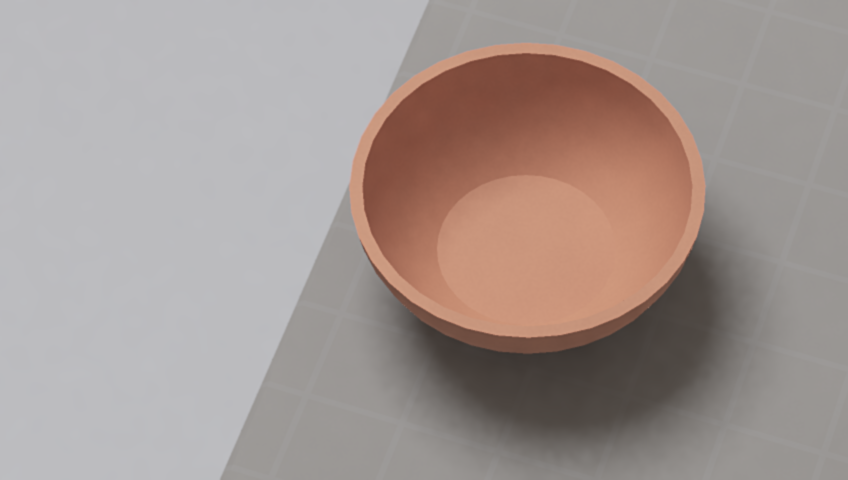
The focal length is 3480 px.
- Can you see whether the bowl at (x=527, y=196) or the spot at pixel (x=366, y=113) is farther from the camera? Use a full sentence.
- Of the bowl at (x=527, y=196) and the spot at pixel (x=366, y=113), the more remote from the camera is the spot at pixel (x=366, y=113).
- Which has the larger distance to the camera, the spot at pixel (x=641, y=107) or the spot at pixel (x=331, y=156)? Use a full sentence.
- Of the spot at pixel (x=641, y=107) and the spot at pixel (x=331, y=156), the one sitting further away is the spot at pixel (x=331, y=156).
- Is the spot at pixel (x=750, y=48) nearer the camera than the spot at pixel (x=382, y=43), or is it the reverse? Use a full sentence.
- From the camera's viewpoint, the closer of the spot at pixel (x=750, y=48) and the spot at pixel (x=382, y=43) is the spot at pixel (x=750, y=48).
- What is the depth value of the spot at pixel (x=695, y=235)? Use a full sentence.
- The scene depth at the spot at pixel (x=695, y=235) is 80.3 centimetres.
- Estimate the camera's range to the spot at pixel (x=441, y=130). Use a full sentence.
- Measured from the camera, the spot at pixel (x=441, y=130) is 83.9 centimetres away.
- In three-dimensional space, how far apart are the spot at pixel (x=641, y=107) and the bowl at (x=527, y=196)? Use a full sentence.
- The Euclidean distance from the spot at pixel (x=641, y=107) to the bowl at (x=527, y=196) measures 3.7 centimetres.
